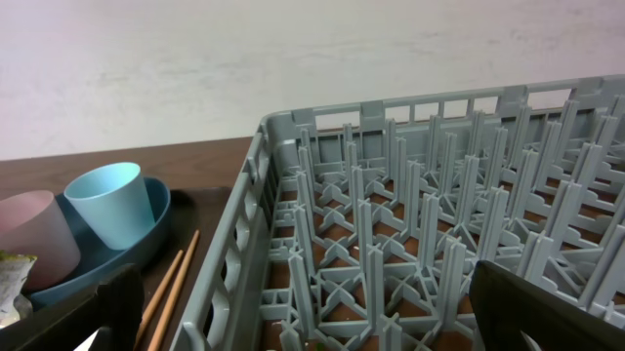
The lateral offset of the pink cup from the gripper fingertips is 26.3 cm to the left.
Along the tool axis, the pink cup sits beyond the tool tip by 17.5 cm.
